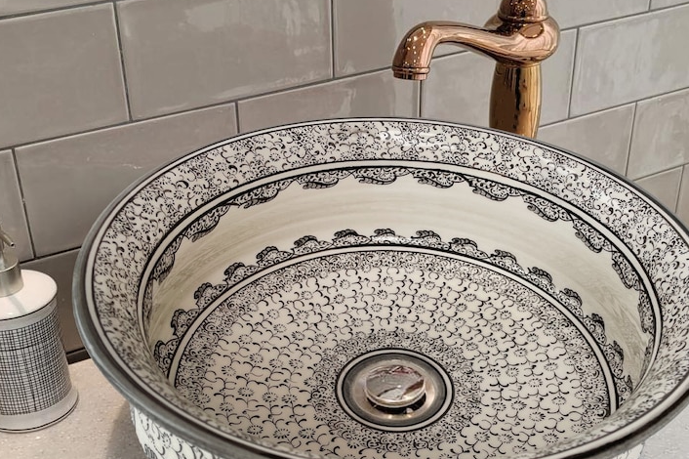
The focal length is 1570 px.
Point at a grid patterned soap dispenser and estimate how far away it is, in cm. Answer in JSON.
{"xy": [14, 338], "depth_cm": 119.5}
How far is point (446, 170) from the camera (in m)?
1.232
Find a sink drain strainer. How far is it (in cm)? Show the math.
Location: (394, 390)
Endpoints: (336, 385), (452, 394)
Apparent size = sqrt((452 - 336)^2 + (394 - 385)^2) = 116 px
Physical size ≈ 8.3 cm
Distance = focal length * physical size / apparent size = 1570 * 8.3 / 116 = 112.3 cm
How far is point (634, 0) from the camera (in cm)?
150.5
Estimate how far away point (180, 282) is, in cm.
117.2
